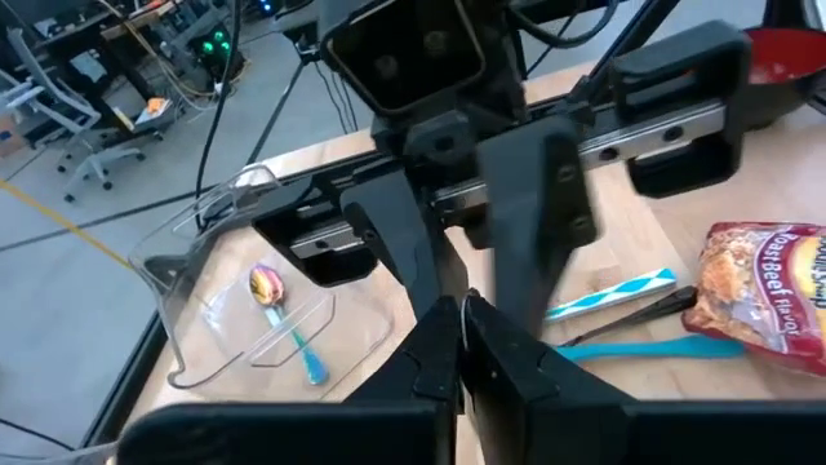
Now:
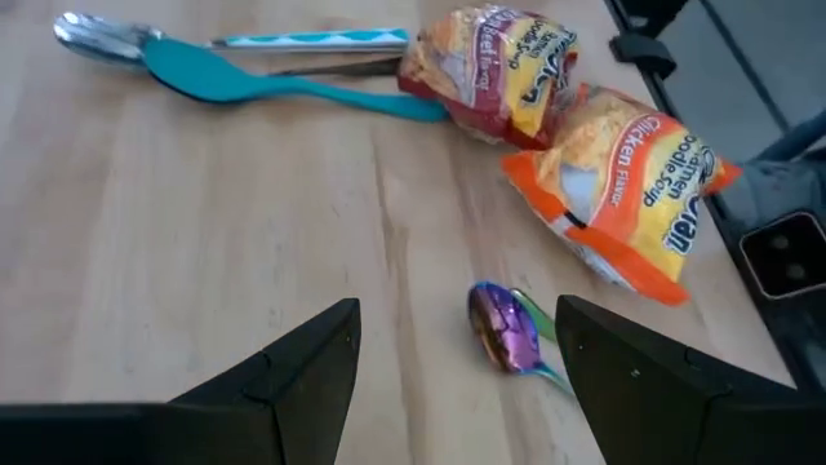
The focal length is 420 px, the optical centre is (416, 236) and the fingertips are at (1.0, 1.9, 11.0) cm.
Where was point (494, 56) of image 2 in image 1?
[791, 295]
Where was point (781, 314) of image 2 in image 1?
out of view
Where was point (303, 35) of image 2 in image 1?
[583, 300]
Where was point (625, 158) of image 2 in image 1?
out of view
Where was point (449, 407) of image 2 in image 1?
out of view
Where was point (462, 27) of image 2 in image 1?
[739, 271]
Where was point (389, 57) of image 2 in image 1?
[661, 298]
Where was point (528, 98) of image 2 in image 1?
out of view
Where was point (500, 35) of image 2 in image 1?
[785, 269]
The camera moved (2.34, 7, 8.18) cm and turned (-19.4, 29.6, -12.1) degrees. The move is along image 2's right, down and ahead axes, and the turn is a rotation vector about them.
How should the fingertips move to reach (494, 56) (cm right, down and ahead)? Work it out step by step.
Match in image 1: (791, 295)
Lens distortion: small
Without the rotation = (791, 295) rotated by (19.4, -29.6, 12.1) degrees = (503, 192)
Shift in y = 192 − 56 = 136 px
Pixels from centre = 192 − 236 = -44 px
Depth = (focal length × move down − pixels from centre × move ahead) ÷ shift = (420 × 7 − (-44) × 8.18) ÷ 136 = (2940 − (-359.92)) ÷ 136 = 3299.92 ÷ 136 = 24.3 cm
Right of the camera = (x − centre x) × depth ÷ focal length = (494 − 416) × 24.3 ÷ 420 = 4.5 cm
Down from the camera = (y − centre y) × depth ÷ focal length = (56 − 236) × 24.3 ÷ 420 = -10.4 cm
From the fingertips = (right, down, depth) − fingertips = (4.5, -10.4, 24.3) − (1.0, 1.9, 11.0) = (3.5, -12.3, 13.3) cm
Is that point where the fingertips would close? no
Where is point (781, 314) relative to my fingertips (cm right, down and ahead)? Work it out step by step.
Match in image 1: out of view, so can't triangulate
Depth by eye ≈ 25.1 cm
Right of the camera ≈ 22.2 cm
Down from the camera ≈ 4.7 cm
From the fingertips = (right, down, depth) − fingertips = (22.2, 4.7, 25.1) − (1.0, 1.9, 11.0) = (21.2, 2.8, 14.1) cm
Is that point where the fingertips would close? no
